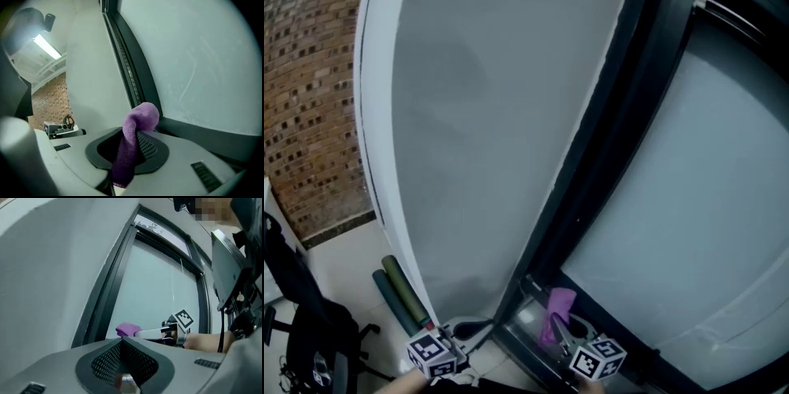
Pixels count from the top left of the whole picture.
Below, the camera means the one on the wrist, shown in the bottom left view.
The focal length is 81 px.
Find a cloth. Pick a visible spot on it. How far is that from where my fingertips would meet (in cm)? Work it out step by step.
Where the fingertips would meet: pixel (126, 336), depth ~ 11.0 cm
Cloth: pixel (128, 329), depth ~ 25.0 cm
Forward = object depth - fingertip depth = 25.0 - 11.0 = 14.0 cm
Right of the fingertips ~ 1.6 cm
Down from the fingertips ~ 4.2 cm
Straight-line distance = sqrt(forward**2 + right**2 + down**2) = sqrt(14.0**2 + 1.6**2 + 4.2**2) = 14.7 cm
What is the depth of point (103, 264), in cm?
31.7
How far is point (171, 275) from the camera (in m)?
0.572
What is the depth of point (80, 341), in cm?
22.3
